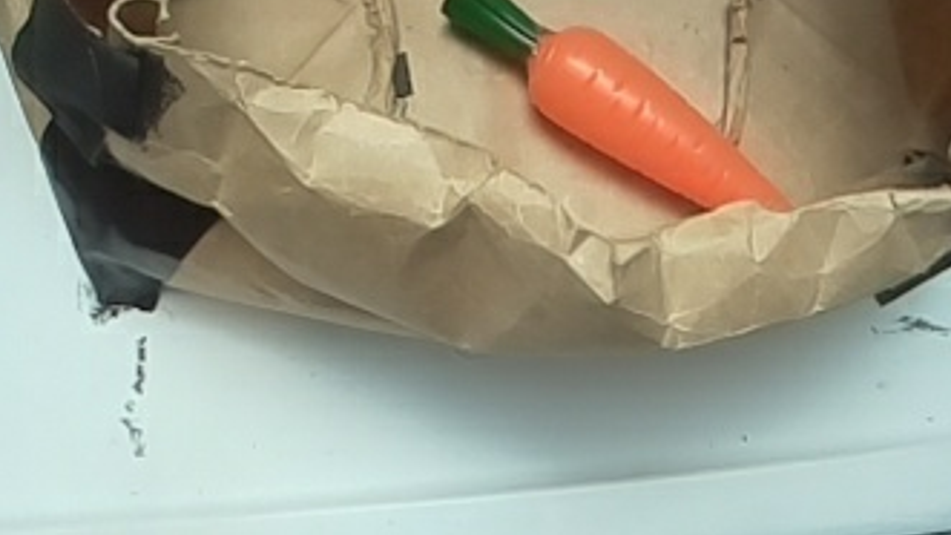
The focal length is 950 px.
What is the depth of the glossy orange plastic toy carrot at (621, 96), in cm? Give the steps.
Real span ≈ 2.8 cm
Endpoints: (589, 146), (643, 65)
Apparent span = √((643 − 589)² + (146 − 65)²) = 97 px
Distance = focal length × real span ÷ apparent span = 950 × 2.8 ÷ 97 = 27.4 cm
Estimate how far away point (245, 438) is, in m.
0.283
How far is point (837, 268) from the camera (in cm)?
18.9
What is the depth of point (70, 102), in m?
0.194
